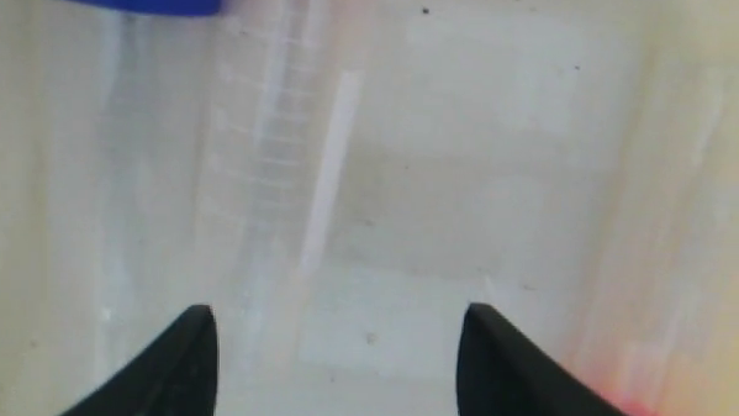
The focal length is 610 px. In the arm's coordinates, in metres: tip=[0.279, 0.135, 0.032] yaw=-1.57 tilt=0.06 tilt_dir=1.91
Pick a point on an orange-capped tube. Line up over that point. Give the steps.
Orange-capped tube: pixel (276, 140)
Where the gripper would land: (345, 272)
Error right in the picture ≈ -0.017 m
Error up in the picture ≈ 0.033 m
Picture right, in the arm's axes = (cos(yaw), sin(yaw)) = (cos(-1.57), sin(-1.57)) = (0.001, -1.000)
Picture up, in the arm's axes = (-sin(yaw), cos(yaw)) = (1.000, 0.001)
Move = error right × picture right + error up × picture up = -0.017 × (0.001, -1.000) + 0.033 × (1.000, 0.001) = (0.033, 0.017) m
Target = tip + move = (0.279, 0.135) + (0.033, 0.017) = (0.312, 0.152) m
Distance to move = √(0.033² + 0.017²) = 0.037 m
Already lined up (within 0.02 m)? 0.037 ≥ 0.02, so no
